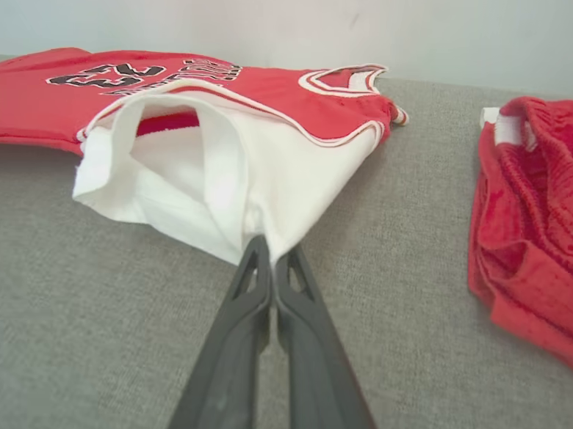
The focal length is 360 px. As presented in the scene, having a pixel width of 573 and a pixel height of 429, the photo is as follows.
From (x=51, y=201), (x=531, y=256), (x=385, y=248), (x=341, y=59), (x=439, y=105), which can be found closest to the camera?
(x=531, y=256)

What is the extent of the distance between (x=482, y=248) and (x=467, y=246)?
13mm

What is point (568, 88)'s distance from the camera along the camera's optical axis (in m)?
0.376

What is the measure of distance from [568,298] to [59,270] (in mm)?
207

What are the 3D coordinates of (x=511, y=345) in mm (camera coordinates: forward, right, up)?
(134, 84, -49)

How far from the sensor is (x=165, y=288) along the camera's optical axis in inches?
6.20

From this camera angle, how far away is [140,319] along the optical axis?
149 millimetres

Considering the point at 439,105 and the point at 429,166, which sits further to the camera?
the point at 439,105

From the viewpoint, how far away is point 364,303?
0.487 feet

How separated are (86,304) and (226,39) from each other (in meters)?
0.410

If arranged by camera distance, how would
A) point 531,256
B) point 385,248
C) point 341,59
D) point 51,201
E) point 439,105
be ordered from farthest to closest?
point 341,59 → point 439,105 → point 51,201 → point 385,248 → point 531,256

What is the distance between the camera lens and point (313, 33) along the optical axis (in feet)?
1.388

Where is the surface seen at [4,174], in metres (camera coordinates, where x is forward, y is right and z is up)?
(0.219, -0.177, 0.025)

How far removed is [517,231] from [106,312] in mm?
179

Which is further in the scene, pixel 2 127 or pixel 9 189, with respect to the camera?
pixel 9 189

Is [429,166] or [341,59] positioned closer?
[429,166]

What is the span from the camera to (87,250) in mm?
174

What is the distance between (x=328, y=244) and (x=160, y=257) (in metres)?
0.079

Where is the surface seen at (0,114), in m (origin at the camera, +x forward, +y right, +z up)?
(0.199, -0.164, 0.057)

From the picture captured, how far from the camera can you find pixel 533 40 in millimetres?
356

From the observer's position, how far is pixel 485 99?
0.255 m

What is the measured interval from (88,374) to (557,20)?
0.467m

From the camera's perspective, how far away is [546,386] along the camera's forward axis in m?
0.124
